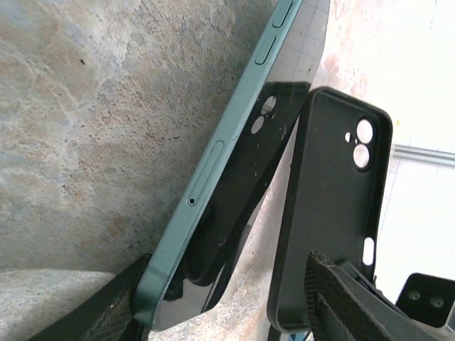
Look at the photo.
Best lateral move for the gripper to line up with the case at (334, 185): right.
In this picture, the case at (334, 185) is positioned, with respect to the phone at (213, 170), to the right.
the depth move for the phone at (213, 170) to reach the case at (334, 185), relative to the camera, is farther
